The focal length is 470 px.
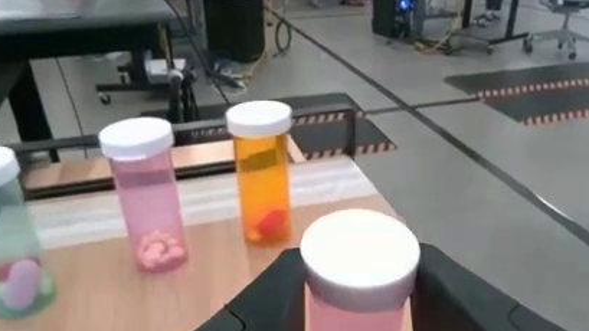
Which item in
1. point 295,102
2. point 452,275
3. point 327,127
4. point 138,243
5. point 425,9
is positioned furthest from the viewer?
point 425,9

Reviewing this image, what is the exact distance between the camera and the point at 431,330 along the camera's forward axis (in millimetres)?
85

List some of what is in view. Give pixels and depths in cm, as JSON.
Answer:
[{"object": "pink white-capped bottle", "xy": [354, 317], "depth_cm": 9.9}]

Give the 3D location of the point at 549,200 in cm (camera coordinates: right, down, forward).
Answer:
(116.6, 16.1, 207.6)

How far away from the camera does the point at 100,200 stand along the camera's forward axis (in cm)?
25.4

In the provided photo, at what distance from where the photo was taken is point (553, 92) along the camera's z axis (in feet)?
10.88

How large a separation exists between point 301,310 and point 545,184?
244.2 cm

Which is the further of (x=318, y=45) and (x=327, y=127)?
(x=318, y=45)

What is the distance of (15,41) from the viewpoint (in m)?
0.76

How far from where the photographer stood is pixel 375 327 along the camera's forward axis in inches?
4.01

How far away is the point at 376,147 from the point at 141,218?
8.084ft

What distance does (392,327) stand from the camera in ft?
0.34

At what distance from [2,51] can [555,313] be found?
5.396 ft

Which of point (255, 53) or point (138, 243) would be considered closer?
point (138, 243)

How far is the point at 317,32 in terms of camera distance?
5.06 m

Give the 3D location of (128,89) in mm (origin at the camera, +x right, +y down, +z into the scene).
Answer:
(-1151, -524, 3307)

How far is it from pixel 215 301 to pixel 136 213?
4.8cm

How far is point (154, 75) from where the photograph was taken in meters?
3.30
